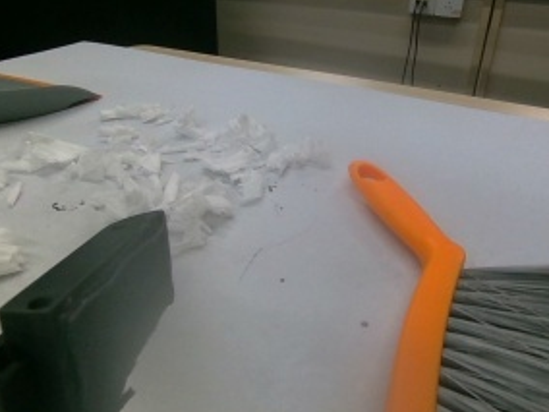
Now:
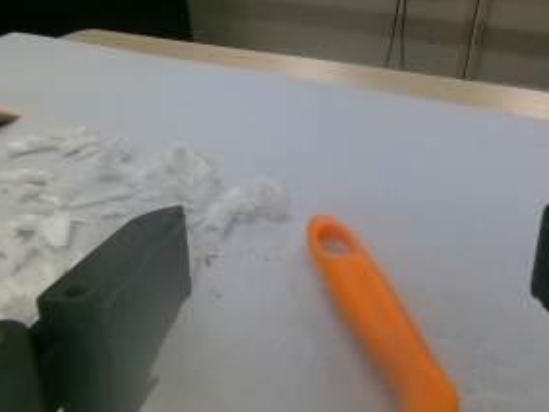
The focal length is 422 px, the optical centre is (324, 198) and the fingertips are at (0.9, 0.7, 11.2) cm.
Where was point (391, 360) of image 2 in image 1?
[416, 238]
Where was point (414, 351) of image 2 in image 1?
[434, 232]
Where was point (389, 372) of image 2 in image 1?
[414, 247]
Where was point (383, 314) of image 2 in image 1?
[410, 213]
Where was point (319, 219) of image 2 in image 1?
[358, 162]
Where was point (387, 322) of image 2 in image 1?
[413, 217]
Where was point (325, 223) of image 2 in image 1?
[363, 164]
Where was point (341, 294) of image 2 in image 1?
[376, 203]
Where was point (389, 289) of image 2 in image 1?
[414, 202]
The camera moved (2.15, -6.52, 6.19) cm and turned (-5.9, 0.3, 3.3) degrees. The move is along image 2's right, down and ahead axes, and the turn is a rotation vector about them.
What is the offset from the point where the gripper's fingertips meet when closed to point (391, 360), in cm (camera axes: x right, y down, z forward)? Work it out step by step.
In image 1: (416, 238)
Lens distortion: small
Without the rotation = (416, 238) rotated by (5.9, -0.3, -3.3) degrees = (414, 189)
Shift in y = 189 - 360 = -171 px
Pixels from centre = 189 - 198 = -9 px
Depth = (focal length · move down - pixels from centre · move ahead) / shift = (422 · (-6.52) - (-9) · 6.19) / (-171) = (-2751.44 - (-55.71)) / (-171) = -2695.73 / (-171) = 15.8 cm
Right of the camera = (x - centre x) · depth / focal length = (391 - 324) · 15.8 / 422 = 2.5 cm
Down from the camera = (y - centre y) · depth / focal length = (360 - 198) · 15.8 / 422 = 6.1 cm
Offset = (right, down, depth) - fingertips = (2.5, 6.1, 15.8) - (0.9, 0.7, 11.2) = (1.6, 5.4, 4.6) cm
Would the fingertips close on that exact spot? no
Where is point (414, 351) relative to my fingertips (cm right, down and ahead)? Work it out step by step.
In image 1: (434, 232)
Lens distortion: small
Without the rotation = (434, 232) rotated by (5.9, -0.3, -3.3) degrees = (432, 182)
Shift in y = 182 - 351 = -169 px
Pixels from centre = 182 - 198 = -16 px
Depth = (focal length · move down - pixels from centre · move ahead) / shift = (422 · (-6.52) - (-16) · 6.19) / (-169) = (-2751.44 - (-99.04)) / (-169) = -2652.4 / (-169) = 15.7 cm
Right of the camera = (x - centre x) · depth / focal length = (414 - 324) · 15.7 / 422 = 3.3 cm
Down from the camera = (y - centre y) · depth / focal length = (351 - 198) · 15.7 / 422 = 5.7 cm
Offset = (right, down, depth) - fingertips = (3.3, 5.7, 15.7) - (0.9, 0.7, 11.2) = (2.4, 5.0, 4.5) cm
Would the fingertips close on that exact spot? no
